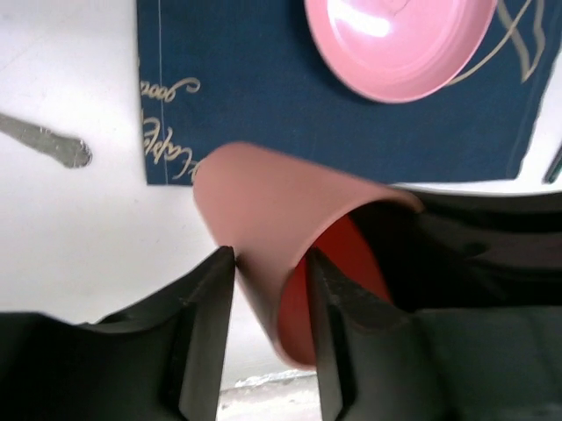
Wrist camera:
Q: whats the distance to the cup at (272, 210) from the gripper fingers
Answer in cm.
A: The cup at (272, 210) is 1.9 centimeters away.
